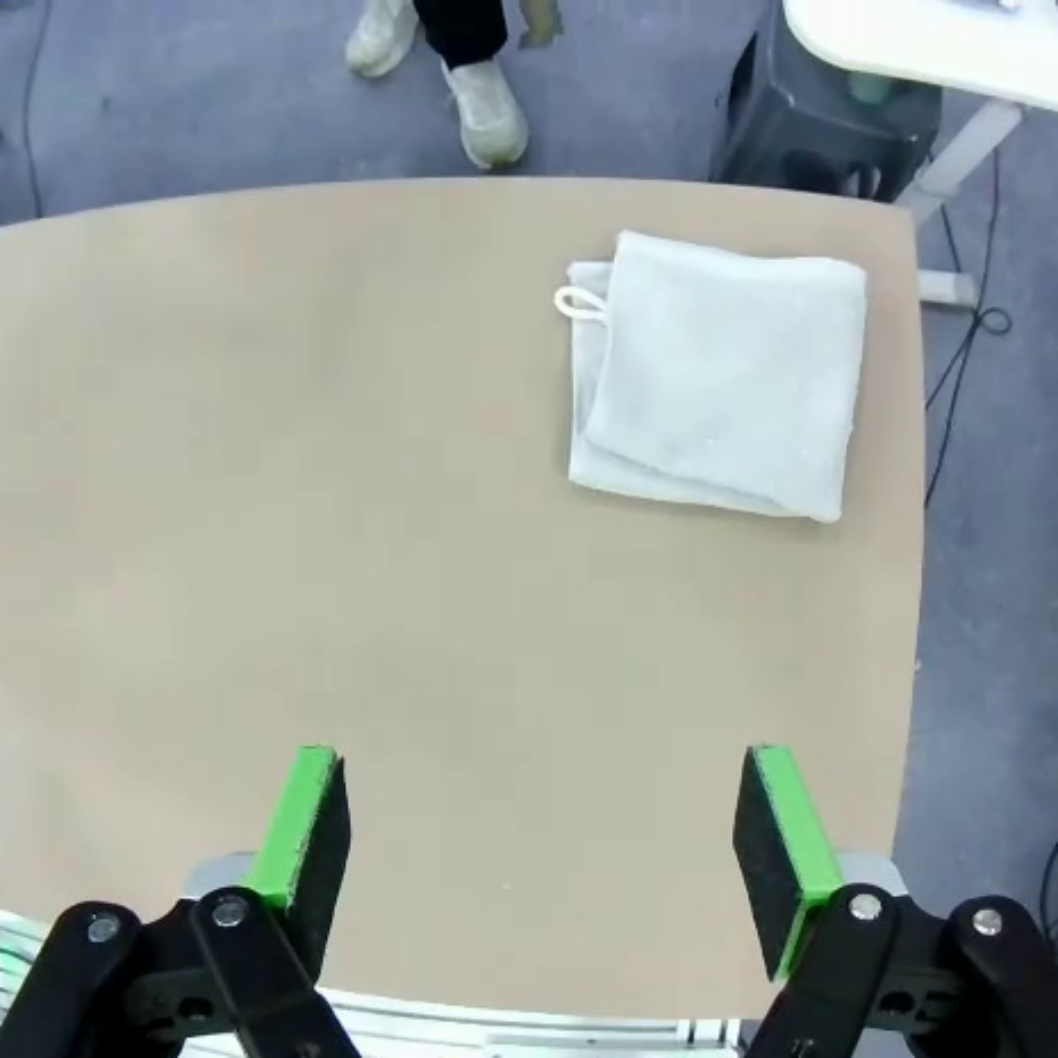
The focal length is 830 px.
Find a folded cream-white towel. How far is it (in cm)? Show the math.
Pixel: (720, 374)
Edges: (573, 356), (857, 394)
Size in the image = sqrt((857 - 573)^2 + (394 - 356)^2) = 287 px
True size ≈ 18.9 cm
Depth = focal length * true size / size in the image = 830 * 18.9 / 287 = 54.7 cm
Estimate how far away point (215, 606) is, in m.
0.56
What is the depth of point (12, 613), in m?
0.58
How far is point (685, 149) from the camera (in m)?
1.40
